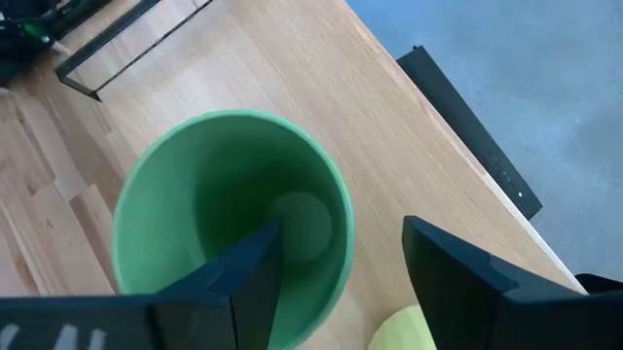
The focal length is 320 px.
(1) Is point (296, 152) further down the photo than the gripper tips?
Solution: no
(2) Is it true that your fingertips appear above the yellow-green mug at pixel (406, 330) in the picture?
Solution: yes
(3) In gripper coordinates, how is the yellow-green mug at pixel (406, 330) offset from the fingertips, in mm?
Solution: right: 49, then down: 115, then forward: 66
